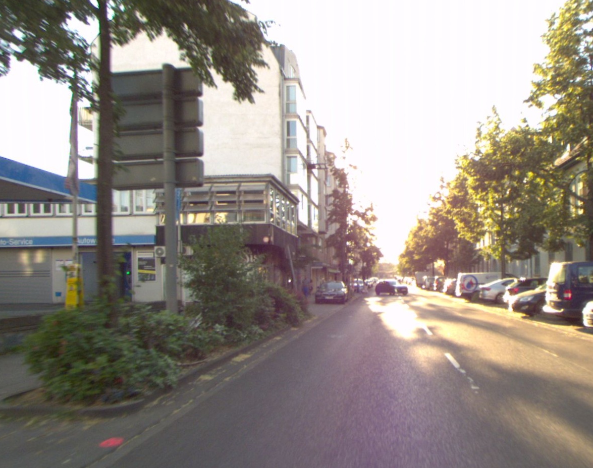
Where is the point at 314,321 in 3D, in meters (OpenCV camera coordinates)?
(0.85, 3.41, 17.68)

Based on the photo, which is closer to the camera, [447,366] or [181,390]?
[181,390]

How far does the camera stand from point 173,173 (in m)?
9.00

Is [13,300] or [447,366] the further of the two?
[13,300]

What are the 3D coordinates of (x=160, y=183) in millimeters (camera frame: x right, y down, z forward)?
(-2260, -845, 8912)

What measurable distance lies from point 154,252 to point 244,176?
22.6ft

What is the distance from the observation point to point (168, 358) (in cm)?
722

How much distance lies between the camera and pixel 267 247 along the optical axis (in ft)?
97.5

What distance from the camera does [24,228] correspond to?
29.5 metres

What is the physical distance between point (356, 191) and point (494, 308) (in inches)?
868

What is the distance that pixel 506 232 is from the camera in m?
28.1

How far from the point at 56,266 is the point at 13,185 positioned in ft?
53.0

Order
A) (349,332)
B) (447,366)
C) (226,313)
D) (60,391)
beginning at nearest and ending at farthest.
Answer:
(60,391) → (447,366) → (226,313) → (349,332)

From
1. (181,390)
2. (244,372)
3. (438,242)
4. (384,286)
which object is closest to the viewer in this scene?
(181,390)

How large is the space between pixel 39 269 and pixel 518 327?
87.8 ft

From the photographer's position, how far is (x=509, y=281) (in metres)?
24.2

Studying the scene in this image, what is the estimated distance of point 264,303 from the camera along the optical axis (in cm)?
1287

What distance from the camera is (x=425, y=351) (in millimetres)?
9556

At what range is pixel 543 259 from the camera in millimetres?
32742

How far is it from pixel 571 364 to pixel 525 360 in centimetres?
84

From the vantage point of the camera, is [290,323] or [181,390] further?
[290,323]

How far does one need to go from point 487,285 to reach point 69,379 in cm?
2391

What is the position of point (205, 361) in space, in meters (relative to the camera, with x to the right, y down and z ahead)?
(-1.47, 2.22, 8.13)
